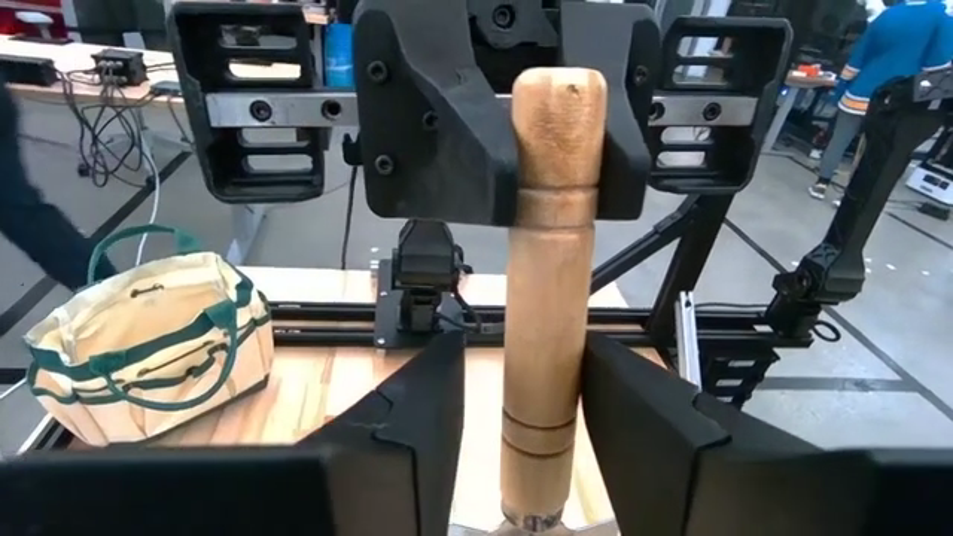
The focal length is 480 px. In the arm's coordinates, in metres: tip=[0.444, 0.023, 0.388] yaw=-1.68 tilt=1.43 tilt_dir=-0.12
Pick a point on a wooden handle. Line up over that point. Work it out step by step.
Wooden handle: pixel (544, 268)
Spot straight below the gripper: (524, 356)
Error right in the image ~ -0.001 m
Error up in the image ~ -0.010 m (measured in the arm's xy plane; from this camera angle, the point appears above the landing spot)
Image right, in the arm's axes = (cos(yaw), sin(yaw)) = (cos(-1.68), sin(-1.68)) = (-0.109, -0.994)
Image up, in the arm's axes = (-sin(yaw), cos(yaw)) = (0.994, -0.109)
Move = error right * image right + error up * image up = -0.001 * (-0.109, -0.994) + (-0.010) * (0.994, -0.109) = (-0.010, 0.002) m
Goal = tip + move = (0.444, 0.023) + (-0.010, 0.002) = (0.434, 0.025) m
Length of the move = sqrt((-0.010)**2 + 0.002**2) = 0.010 m
Lined up to begin with (within 0.02 m)? 0.010 < 0.02, so yes
